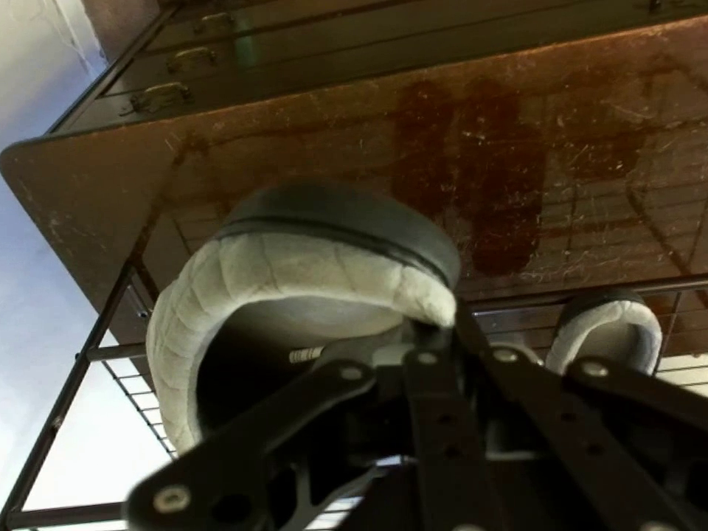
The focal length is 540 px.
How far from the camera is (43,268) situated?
1030 mm

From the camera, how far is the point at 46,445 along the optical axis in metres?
0.480

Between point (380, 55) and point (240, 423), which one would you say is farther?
point (380, 55)

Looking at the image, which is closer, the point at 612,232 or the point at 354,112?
the point at 354,112

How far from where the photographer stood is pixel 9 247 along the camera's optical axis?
0.953 metres

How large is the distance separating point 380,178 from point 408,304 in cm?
47.2

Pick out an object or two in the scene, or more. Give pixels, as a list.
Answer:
- slop (307, 268)

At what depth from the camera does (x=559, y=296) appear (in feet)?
1.705

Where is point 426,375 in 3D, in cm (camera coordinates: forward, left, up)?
(12.0, -1.6, -2.4)

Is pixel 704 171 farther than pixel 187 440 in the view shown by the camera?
Yes

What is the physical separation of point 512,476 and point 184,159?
554 mm

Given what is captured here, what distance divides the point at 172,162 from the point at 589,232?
498mm

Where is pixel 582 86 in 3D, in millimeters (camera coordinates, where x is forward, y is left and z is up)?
(549, -229, 179)

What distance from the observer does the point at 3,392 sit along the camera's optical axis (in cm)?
89.2

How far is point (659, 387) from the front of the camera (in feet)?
0.379

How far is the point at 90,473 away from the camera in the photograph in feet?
3.572

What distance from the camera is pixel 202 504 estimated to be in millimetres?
82

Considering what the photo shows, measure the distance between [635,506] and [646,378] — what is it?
0.053 metres
